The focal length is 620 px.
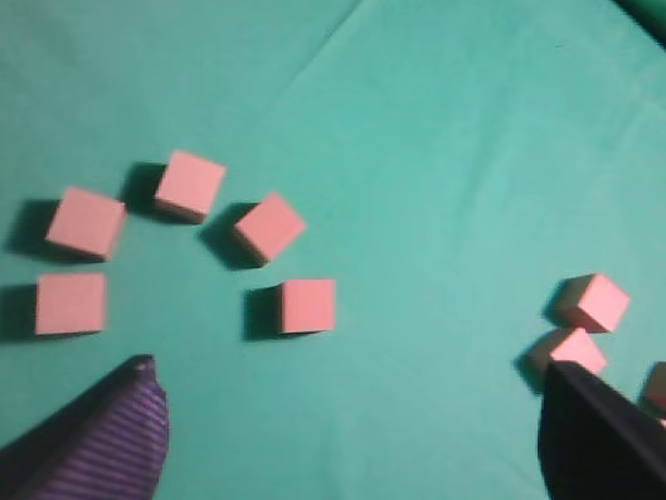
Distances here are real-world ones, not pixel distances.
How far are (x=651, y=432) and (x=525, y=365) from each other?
0.356 metres

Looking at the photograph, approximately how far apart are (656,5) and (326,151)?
316mm

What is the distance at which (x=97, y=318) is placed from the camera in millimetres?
338

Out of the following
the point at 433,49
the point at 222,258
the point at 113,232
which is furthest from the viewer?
the point at 433,49

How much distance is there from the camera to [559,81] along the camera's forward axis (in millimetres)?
486

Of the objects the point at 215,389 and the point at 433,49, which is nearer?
the point at 215,389

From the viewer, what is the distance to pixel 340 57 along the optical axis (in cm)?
43.7

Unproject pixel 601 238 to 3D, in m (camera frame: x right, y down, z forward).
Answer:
(0.205, -0.009, 0.466)

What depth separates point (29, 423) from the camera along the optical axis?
0.350 m

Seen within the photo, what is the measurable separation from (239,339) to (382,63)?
0.221m

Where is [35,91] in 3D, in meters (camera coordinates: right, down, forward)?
(-0.180, -0.096, 0.379)

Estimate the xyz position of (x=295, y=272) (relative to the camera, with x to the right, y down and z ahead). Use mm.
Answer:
(-24, 14, 400)

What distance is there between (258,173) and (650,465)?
0.344 metres

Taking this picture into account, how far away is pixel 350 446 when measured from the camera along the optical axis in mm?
393

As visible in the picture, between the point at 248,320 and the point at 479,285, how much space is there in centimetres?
16.2

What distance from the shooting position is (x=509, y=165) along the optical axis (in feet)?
1.504

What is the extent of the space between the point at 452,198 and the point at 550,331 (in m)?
0.117

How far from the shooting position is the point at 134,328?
370 mm

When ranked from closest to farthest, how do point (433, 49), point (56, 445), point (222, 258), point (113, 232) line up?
point (56, 445), point (113, 232), point (222, 258), point (433, 49)

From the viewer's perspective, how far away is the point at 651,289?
46.9 centimetres

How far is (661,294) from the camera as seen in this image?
47.1cm

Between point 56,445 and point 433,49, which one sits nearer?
point 56,445
